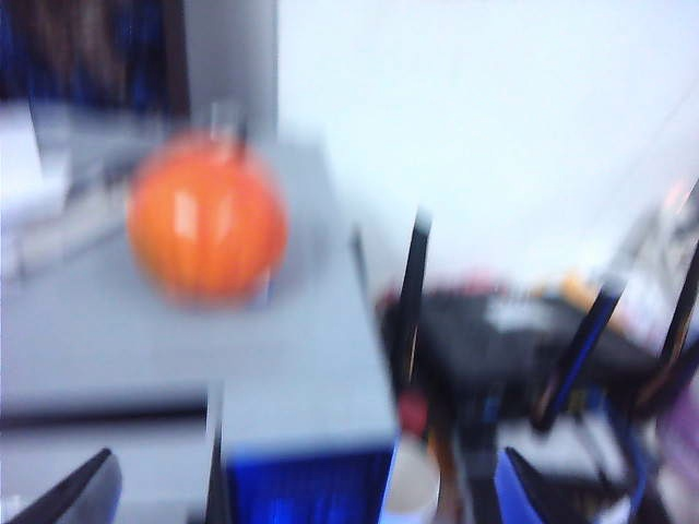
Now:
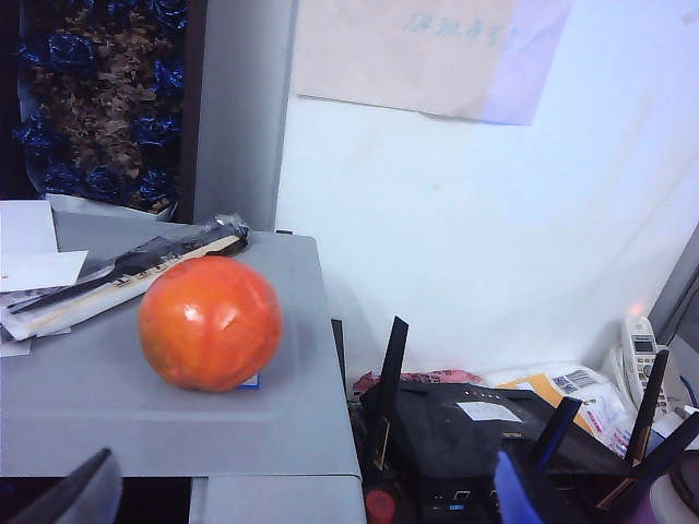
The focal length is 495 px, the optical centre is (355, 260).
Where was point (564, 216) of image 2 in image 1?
[597, 102]
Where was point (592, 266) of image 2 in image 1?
[628, 157]
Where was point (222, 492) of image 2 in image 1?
[236, 403]
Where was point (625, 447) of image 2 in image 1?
[662, 342]
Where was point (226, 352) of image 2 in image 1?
[226, 254]
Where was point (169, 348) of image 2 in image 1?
[162, 254]
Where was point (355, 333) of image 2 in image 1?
[374, 246]
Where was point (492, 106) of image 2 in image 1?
out of view
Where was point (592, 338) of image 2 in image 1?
[626, 236]
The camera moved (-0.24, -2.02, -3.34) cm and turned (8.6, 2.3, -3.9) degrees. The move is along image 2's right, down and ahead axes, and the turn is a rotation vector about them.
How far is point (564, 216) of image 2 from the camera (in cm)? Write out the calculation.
Match in image 1: (597, 102)
Lens distortion: small
With the camera's turn undone = (597, 102) rotated by (-8.6, -2.3, 3.9) degrees = (573, 198)
Parallax in y = 198 - 216 = -18 px
Pixels from centre = 198 - 260 = -62 px
Depth = (focal length * move down - pixels from centre * move ahead) / parallax = (495 * (-2.02) - (-62) * (-3.34)) / (-18) = (-999.9 - 207.08) / (-18) = -1206.98 / (-18) = 67.1 cm
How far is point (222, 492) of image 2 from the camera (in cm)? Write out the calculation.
Match in image 1: (236, 403)
Lens distortion: small
With the camera's turn undone = (236, 403) rotated by (-8.6, -2.3, 3.9) degrees = (195, 480)
Parallax in x = 195 - 222 = -27 px
Pixels from centre = 195 - 355 = -160 px
Depth = (focal length * move right - pixels from centre * move ahead) / parallax = (495 * (-0.24) - (-160) * (-3.34)) / (-27) = (-118.8 - 534.4) / (-27) = -653.2 / (-27) = 24.2 cm
